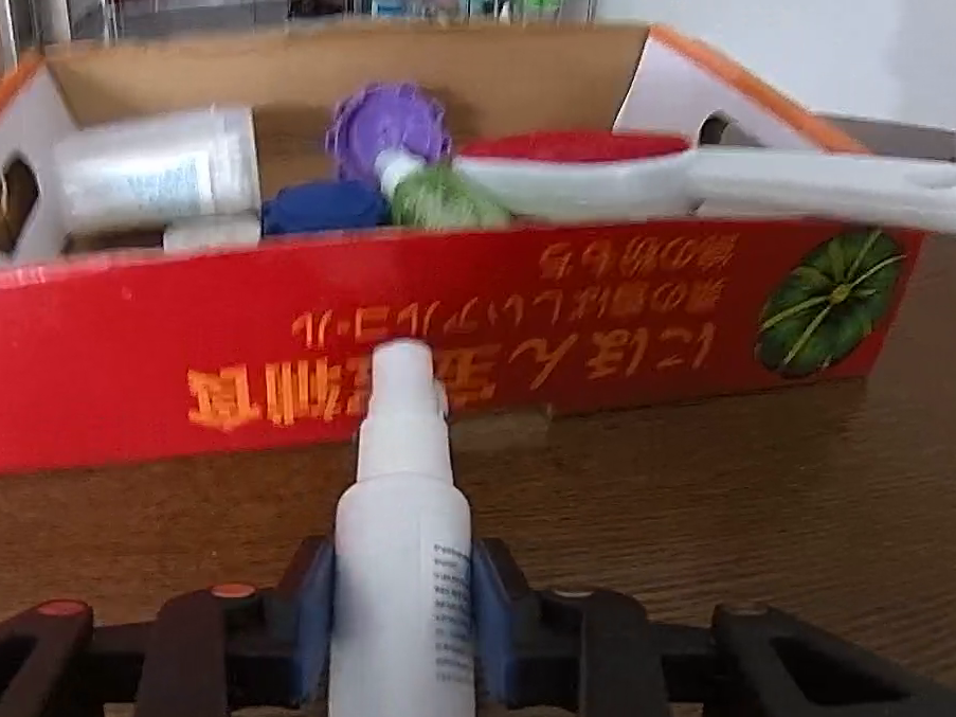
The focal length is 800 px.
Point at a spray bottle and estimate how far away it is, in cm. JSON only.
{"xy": [402, 579], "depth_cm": 12.8}
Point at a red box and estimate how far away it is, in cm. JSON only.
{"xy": [305, 355], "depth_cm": 20.2}
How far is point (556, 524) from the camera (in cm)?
20.4
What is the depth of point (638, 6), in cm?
153.4
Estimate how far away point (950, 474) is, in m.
0.216
